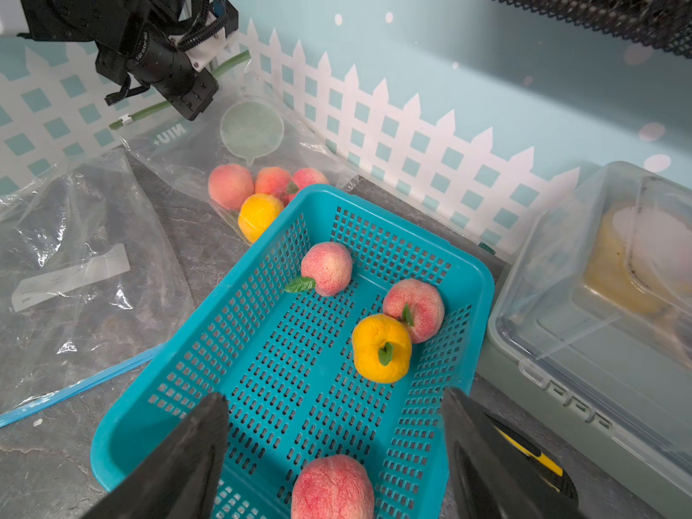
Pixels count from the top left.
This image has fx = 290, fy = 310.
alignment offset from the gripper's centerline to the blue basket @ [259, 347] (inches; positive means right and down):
[-3.9, 7.4]
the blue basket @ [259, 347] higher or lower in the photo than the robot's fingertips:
higher
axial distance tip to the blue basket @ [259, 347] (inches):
8.9
